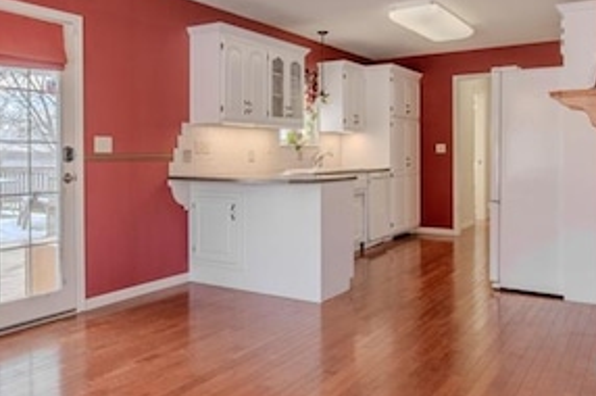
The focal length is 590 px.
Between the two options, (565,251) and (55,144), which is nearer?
(55,144)

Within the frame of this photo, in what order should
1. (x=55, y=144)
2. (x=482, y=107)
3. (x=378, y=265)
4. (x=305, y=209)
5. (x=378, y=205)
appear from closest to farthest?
1. (x=55, y=144)
2. (x=305, y=209)
3. (x=378, y=265)
4. (x=378, y=205)
5. (x=482, y=107)

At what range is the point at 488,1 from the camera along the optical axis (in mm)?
5789

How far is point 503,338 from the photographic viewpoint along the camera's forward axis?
160 inches

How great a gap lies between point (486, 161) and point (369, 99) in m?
2.91

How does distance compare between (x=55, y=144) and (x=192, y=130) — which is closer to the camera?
(x=55, y=144)

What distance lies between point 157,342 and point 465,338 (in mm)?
1939

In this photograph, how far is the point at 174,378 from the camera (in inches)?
123

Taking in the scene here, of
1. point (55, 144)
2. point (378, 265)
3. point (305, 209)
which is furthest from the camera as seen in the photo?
point (378, 265)

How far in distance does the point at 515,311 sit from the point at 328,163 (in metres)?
3.59

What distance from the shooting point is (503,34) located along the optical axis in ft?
24.4

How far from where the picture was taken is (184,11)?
5.27m

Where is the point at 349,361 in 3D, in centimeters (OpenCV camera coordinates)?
(26, 91, 350)

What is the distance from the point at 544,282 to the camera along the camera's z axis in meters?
5.32

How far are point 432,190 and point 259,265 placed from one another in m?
4.49

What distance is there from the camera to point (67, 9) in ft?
13.2

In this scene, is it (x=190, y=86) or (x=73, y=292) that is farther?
(x=190, y=86)

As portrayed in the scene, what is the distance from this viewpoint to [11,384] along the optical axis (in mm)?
2919

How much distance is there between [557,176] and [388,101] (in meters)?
2.97

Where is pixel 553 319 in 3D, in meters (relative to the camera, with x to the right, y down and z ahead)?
(1.73, 0.83, 4.58)

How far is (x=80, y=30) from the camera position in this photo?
412cm

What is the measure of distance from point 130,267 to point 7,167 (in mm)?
1421

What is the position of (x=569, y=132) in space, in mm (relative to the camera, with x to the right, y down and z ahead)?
(2032, -525, 4948)
